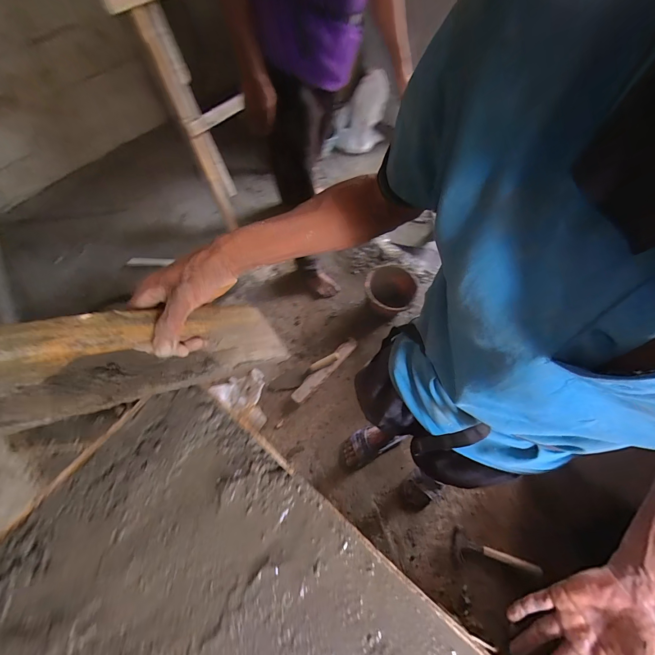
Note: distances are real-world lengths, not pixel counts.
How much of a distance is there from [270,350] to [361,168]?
2159 millimetres

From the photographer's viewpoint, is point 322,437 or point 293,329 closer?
point 322,437

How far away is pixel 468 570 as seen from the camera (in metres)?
1.137

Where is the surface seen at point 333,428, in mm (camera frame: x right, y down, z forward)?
(23, 422, 1354)

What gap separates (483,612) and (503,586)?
0.110 meters

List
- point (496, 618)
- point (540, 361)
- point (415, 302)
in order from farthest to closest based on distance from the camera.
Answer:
point (415, 302) → point (496, 618) → point (540, 361)

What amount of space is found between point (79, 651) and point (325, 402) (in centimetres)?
105.0

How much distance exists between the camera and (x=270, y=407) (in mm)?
1390

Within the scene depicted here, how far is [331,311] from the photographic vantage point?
1613mm

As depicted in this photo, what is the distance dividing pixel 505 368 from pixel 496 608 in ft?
4.116

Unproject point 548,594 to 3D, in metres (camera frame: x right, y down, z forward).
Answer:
(0.292, 0.352, 0.428)

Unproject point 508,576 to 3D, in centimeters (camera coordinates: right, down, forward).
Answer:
(62.2, 85.6, 111.6)

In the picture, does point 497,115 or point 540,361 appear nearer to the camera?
point 497,115

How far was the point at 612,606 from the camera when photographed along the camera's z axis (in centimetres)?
37.8

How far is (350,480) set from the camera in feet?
4.134

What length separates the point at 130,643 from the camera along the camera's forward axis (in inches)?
15.34

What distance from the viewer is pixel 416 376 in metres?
0.534

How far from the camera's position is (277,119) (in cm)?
111.3

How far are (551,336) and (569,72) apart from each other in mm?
150

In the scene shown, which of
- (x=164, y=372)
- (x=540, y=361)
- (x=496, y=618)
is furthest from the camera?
(x=496, y=618)

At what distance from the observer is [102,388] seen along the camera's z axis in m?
0.317

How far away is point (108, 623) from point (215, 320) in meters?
0.394

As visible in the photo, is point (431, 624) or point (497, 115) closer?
point (497, 115)
